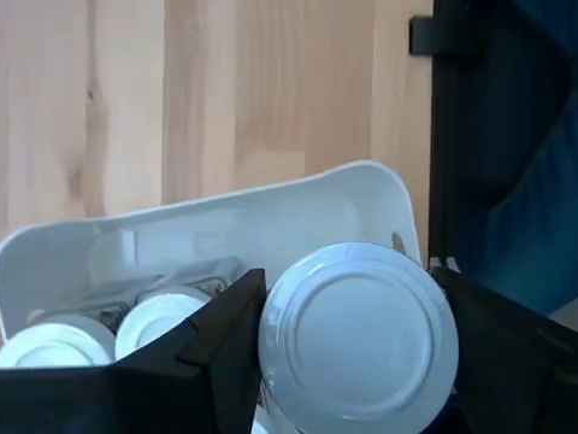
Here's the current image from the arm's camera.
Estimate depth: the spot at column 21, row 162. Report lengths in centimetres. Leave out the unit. 25.0
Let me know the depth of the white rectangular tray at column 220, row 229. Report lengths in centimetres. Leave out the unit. 26.0
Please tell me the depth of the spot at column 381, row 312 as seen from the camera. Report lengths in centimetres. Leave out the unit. 8.0
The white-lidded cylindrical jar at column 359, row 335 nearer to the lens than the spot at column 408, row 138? yes
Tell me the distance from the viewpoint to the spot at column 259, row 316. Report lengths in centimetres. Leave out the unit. 8.8
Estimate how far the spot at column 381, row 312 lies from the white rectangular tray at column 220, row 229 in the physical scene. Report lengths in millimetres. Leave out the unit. 191
